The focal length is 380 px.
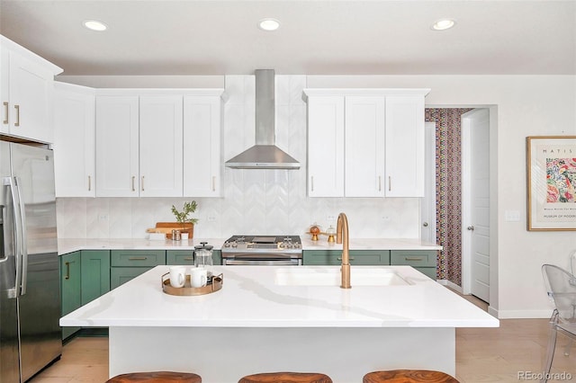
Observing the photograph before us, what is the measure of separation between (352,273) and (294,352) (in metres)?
0.72

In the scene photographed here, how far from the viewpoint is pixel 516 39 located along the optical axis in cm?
308

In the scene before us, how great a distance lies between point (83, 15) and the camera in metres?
2.68

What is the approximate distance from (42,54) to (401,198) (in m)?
3.76

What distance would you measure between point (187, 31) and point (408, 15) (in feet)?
5.40

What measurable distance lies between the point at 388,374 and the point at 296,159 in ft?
9.28

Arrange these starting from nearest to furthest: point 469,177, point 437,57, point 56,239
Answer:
point 56,239 → point 437,57 → point 469,177

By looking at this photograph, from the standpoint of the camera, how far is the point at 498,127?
4.05 metres

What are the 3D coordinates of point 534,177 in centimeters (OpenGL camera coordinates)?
(262, 15, -402)

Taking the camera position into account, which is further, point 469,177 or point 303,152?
point 469,177

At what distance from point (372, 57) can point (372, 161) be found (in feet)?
3.19

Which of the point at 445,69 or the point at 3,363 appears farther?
the point at 445,69

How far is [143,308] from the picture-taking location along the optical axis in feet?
4.95

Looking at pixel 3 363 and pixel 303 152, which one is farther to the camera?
pixel 303 152

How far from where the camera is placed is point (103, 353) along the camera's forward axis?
317 cm

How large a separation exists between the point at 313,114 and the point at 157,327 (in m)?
2.59

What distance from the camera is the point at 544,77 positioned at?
159 inches

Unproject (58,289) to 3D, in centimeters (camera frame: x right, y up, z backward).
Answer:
(-175, -75, -288)

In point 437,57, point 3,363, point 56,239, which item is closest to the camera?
point 3,363

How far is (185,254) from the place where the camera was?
347 centimetres

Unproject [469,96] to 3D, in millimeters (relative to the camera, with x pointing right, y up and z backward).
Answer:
(1938, 1015, -4043)

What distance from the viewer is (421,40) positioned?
3098 millimetres

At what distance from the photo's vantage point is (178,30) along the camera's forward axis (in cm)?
292
